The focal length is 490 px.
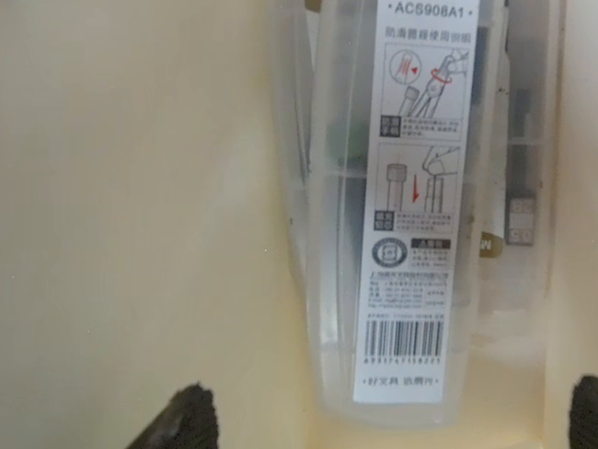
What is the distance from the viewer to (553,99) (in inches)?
6.25

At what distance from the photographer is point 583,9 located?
139 millimetres

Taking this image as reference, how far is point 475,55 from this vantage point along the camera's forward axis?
0.141 meters

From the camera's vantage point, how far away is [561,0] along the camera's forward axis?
0.148 meters

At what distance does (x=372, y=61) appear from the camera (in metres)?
0.146
